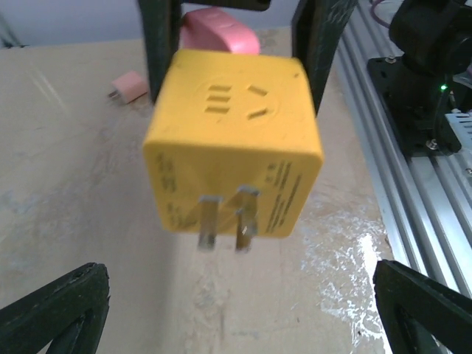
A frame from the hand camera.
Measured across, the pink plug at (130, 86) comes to 4.5 centimeters.
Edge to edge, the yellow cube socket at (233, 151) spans 5.7 centimeters.
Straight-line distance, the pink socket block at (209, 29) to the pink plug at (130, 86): 36.1 centimeters.
